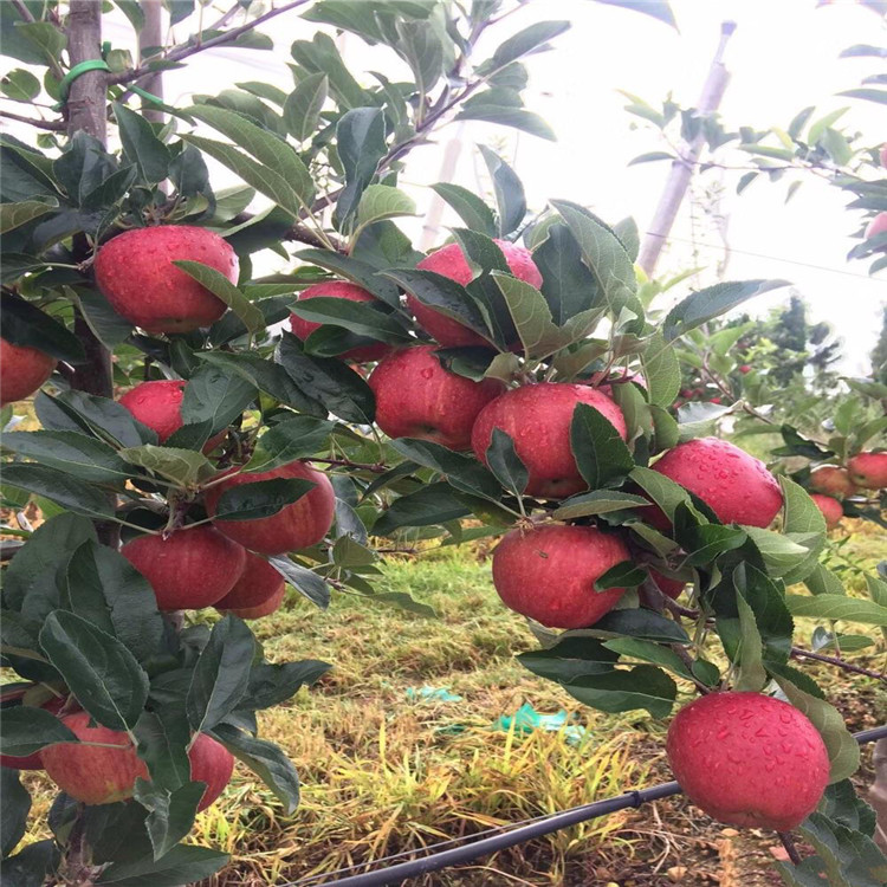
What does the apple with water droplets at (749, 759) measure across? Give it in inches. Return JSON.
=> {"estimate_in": 3.3}
